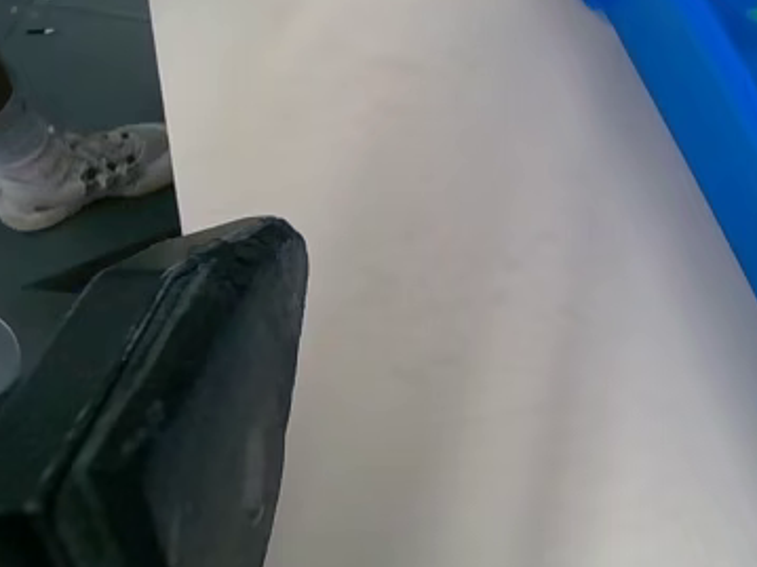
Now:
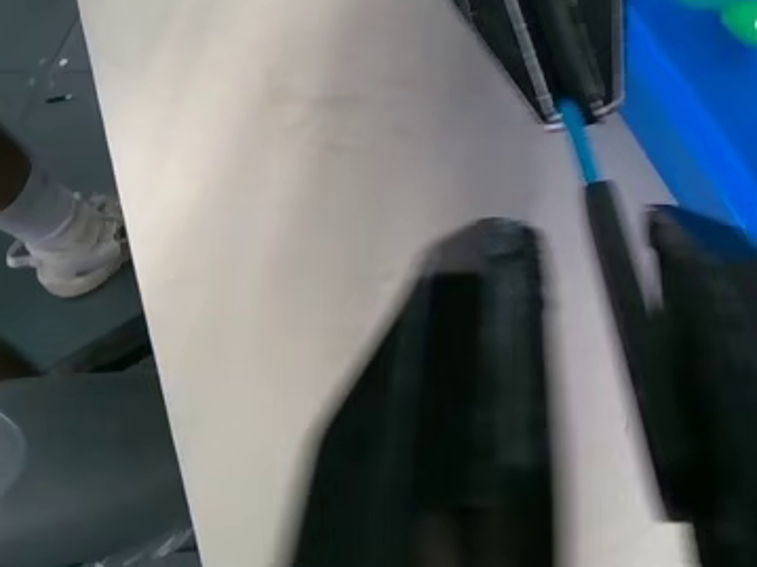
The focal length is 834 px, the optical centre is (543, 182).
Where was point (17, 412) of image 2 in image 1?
[10, 317]
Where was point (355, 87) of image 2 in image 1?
[410, 50]
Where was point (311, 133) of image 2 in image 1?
[363, 86]
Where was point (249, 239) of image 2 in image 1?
[294, 176]
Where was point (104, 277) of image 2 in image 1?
[63, 216]
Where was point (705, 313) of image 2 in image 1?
on the gripper
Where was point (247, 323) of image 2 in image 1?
hidden
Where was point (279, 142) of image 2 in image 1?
[331, 90]
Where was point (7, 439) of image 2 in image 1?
[3, 342]
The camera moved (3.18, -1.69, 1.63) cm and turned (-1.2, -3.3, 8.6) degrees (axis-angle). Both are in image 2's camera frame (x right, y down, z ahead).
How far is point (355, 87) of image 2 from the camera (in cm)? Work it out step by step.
In image 1: (410, 50)
Lens distortion: small
Without the rotation = (410, 50) rotated by (1.2, 3.3, -8.6) degrees = (439, 51)
Shift in x = 439 - 355 = 84 px
Pixels from centre = 439 - 543 = -104 px
Depth = (focal length * move right - pixels from centre * move ahead) / shift = (834 * 3.18 - (-104) * 1.63) / 84 = (2652.12 - (-169.52)) / 84 = 2821.64 / 84 = 33.6 cm
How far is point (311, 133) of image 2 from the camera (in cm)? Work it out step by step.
In image 1: (363, 86)
Lens distortion: small
Without the rotation = (363, 86) rotated by (1.2, 3.3, -8.6) degrees = (399, 94)
Shift in x = 399 - 311 = 88 px
Pixels from centre = 399 - 543 = -144 px
Depth = (focal length * move right - pixels from centre * move ahead) / shift = (834 * 3.18 - (-144) * 1.63) / 88 = (2652.12 - (-234.72)) / 88 = 2886.84 / 88 = 32.8 cm
